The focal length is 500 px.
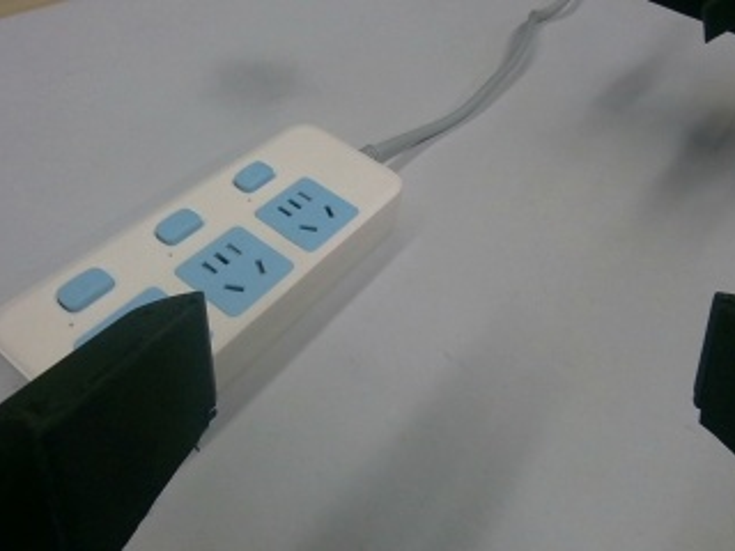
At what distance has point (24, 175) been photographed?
0.270m

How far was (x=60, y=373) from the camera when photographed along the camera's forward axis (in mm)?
65

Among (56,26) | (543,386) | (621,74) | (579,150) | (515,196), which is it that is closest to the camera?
(543,386)

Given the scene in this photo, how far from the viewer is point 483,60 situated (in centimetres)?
37.7

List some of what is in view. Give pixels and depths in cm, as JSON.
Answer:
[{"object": "strip", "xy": [207, 258], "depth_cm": 20.8}]

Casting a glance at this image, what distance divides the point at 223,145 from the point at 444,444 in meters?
0.206

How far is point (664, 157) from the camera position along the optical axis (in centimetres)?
32.3

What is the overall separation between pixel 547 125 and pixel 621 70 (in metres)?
0.117

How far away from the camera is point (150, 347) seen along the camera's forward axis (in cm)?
7.3

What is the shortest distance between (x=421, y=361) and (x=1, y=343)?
0.154m

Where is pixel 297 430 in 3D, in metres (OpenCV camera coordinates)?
(-0.027, 0.060, 0.196)

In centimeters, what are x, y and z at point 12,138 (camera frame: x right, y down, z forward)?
(-19.1, -7.4, 28.5)

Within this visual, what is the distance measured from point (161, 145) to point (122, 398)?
25.4cm

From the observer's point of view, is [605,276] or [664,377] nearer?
[664,377]

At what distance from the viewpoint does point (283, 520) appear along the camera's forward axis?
6.95 inches

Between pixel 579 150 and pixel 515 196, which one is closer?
pixel 515 196

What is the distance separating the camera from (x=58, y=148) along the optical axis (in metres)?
0.283

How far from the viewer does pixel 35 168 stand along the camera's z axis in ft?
0.895
